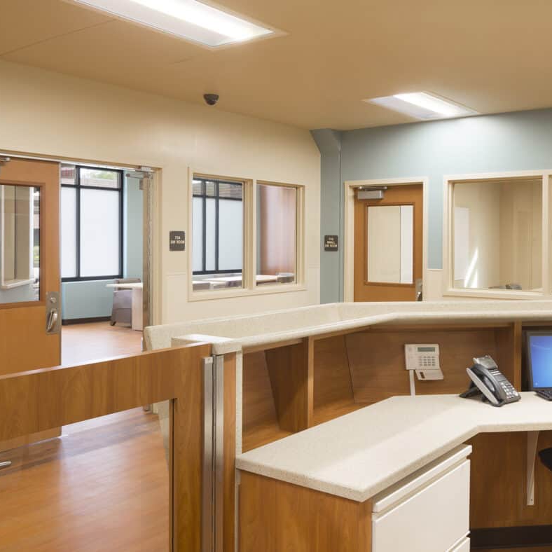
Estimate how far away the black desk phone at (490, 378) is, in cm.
275.6
